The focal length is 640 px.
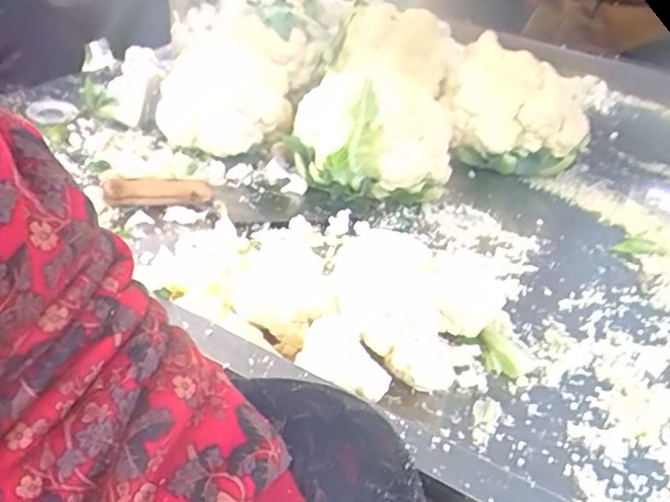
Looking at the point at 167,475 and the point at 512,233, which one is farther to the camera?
the point at 512,233

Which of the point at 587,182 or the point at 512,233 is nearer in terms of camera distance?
the point at 512,233

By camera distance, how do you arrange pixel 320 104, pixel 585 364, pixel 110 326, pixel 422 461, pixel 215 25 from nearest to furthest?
pixel 110 326 < pixel 422 461 < pixel 585 364 < pixel 320 104 < pixel 215 25

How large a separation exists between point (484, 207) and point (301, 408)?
55.3 cm

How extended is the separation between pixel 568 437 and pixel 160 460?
0.37 m

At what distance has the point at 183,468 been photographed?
0.820ft

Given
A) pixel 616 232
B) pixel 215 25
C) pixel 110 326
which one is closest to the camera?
pixel 110 326

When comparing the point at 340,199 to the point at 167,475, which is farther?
the point at 340,199

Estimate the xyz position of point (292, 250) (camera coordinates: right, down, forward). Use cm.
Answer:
(-4.5, -0.1, 66.6)

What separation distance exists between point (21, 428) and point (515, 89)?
74.1 cm

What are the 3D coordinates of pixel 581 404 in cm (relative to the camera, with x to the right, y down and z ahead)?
(21.0, 13.1, 54.7)

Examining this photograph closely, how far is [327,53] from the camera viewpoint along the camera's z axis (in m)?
0.89

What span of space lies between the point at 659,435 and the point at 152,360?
438 millimetres

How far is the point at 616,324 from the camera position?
65.1cm

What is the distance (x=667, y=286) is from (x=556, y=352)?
21.5 cm

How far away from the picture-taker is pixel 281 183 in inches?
31.63

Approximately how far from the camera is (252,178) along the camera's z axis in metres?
0.81

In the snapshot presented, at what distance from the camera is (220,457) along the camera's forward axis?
0.26 meters

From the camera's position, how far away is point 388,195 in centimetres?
77.8

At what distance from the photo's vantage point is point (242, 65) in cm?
93.5

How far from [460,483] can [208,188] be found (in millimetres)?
461

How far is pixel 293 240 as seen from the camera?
68.9 cm

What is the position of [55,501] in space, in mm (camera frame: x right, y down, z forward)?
(-105, 95, 242)
